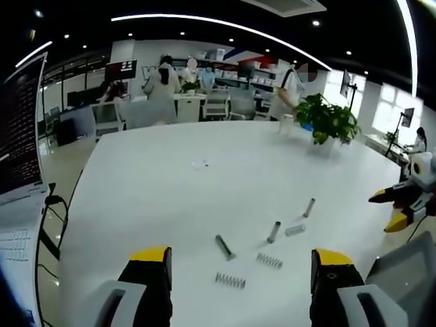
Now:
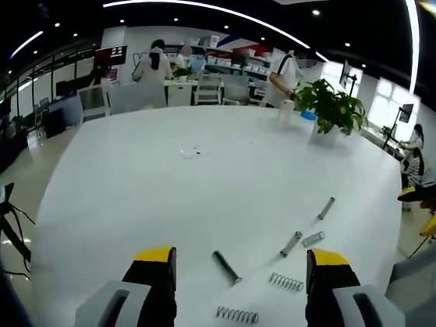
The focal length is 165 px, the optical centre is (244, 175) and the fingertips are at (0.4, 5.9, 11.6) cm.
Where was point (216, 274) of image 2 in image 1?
[217, 251]
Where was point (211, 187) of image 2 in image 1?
[216, 191]
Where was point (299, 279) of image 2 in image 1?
[280, 259]
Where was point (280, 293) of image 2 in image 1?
[265, 267]
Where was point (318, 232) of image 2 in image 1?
[299, 225]
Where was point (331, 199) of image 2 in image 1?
[311, 199]
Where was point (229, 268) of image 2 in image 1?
[227, 247]
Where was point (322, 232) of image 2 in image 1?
[303, 225]
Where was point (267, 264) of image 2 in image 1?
[256, 246]
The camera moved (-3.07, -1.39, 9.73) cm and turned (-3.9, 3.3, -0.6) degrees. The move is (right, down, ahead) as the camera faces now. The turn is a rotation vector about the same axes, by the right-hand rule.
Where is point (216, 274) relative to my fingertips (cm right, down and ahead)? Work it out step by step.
Match in image 1: (217, 251)
Lens distortion: too large to triangulate
Depth by eye ≈ 20.2 cm
Right of the camera ≈ -4.0 cm
Down from the camera ≈ 14.1 cm
From the fingertips = (right, down, depth) − fingertips = (-4.0, 14.1, 20.2) − (0.4, 5.9, 11.6) = (-4.4, 8.2, 8.6) cm
If I closed now, would that point be between the fingertips? no
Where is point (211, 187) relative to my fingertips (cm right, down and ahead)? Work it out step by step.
Match in image 1: (216, 191)
Lens distortion: small
Corrected for the turn = (216, 191) rotated by (3.9, -3.3, 0.6) degrees = (206, 179)
Disparity in y = 179 − 187 = -8 px, too small to triangulate
Depth by eye ≈ 35.5 cm
Right of the camera = (x − centre x) × depth ÷ focal length = (211 − 244) × 35.5 ÷ 165 = -7.1 cm
Down from the camera = (y − centre y) × depth ÷ focal length = (187 − 175) × 35.5 ÷ 165 = 2.6 cm
From the fingertips = (right, down, depth) − fingertips = (-7.1, 2.6, 35.5) − (0.4, 5.9, 11.6) = (-7.5, -3.3, 23.9) cm
If I closed now, would that point be between the fingertips? no
